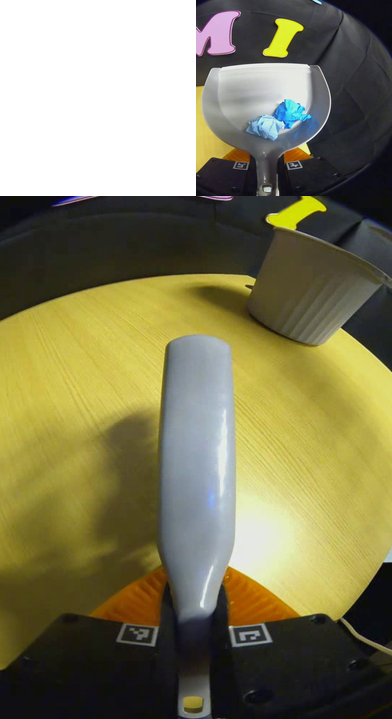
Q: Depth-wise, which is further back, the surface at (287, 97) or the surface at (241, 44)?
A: the surface at (241, 44)
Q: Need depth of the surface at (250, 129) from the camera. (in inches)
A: 4.7 in
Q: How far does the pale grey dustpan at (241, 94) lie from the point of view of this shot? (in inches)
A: 5.3 in
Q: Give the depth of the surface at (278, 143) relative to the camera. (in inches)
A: 4.4 in
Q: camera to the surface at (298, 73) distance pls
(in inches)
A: 6.6 in
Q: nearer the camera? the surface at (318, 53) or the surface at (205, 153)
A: the surface at (205, 153)
